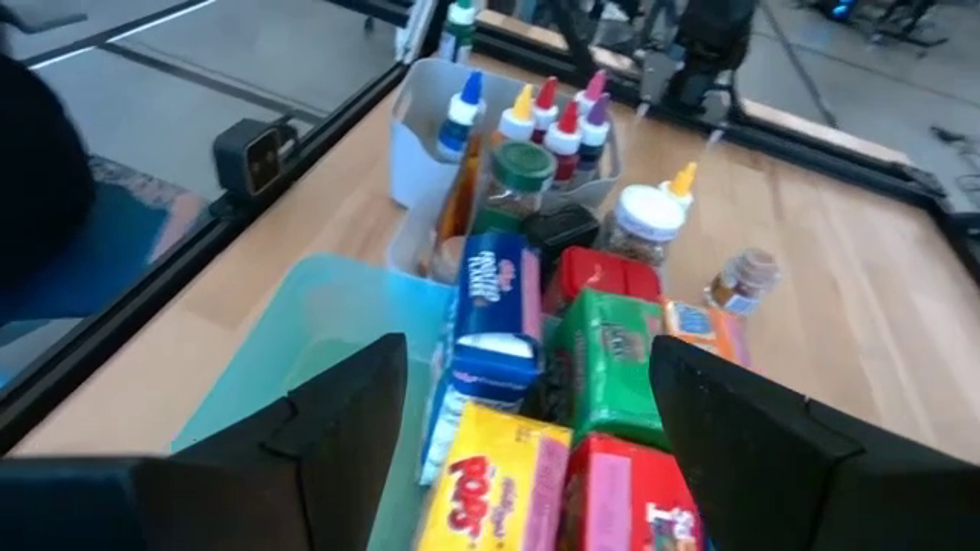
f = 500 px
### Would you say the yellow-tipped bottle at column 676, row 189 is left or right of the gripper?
right

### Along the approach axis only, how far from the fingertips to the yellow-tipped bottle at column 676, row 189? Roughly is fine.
27 centimetres

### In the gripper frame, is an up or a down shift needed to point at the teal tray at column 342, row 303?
down

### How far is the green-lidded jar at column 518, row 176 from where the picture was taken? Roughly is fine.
32 centimetres

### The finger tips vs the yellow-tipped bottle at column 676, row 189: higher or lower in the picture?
lower

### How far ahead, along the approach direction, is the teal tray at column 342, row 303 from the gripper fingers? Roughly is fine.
19 centimetres

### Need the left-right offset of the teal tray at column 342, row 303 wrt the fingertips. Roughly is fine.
left 10 centimetres

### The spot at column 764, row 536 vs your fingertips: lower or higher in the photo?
lower

